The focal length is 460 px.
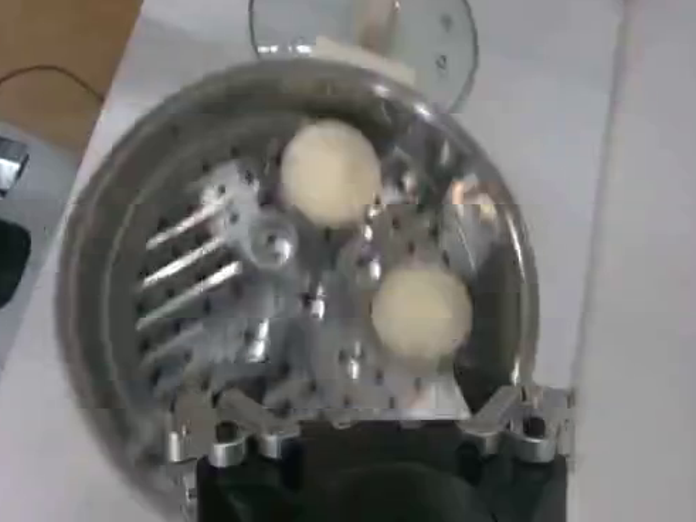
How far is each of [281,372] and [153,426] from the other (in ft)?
0.301

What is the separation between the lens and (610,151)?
1.965 ft

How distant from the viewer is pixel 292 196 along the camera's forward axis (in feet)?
1.088

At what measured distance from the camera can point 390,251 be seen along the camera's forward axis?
34.7 centimetres

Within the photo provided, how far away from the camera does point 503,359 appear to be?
1.018ft

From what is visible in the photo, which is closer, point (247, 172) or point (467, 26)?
point (247, 172)

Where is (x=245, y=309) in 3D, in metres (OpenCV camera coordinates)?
(-0.075, 0.036, 0.338)

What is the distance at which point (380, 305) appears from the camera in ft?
1.082

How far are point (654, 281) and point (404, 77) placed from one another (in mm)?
343

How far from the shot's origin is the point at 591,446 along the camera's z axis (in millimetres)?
493

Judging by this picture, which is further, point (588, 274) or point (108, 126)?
point (588, 274)

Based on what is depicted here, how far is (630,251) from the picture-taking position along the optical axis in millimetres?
520

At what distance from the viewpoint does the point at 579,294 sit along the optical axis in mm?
564

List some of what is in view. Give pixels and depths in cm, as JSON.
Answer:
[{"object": "tray", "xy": [84, 285], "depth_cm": 27.9}]

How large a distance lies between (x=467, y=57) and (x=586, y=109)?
17.9 cm

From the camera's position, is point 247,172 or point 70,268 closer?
point 70,268

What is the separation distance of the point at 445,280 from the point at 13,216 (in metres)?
0.965

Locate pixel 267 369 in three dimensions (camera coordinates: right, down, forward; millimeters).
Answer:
(-59, 78, 333)
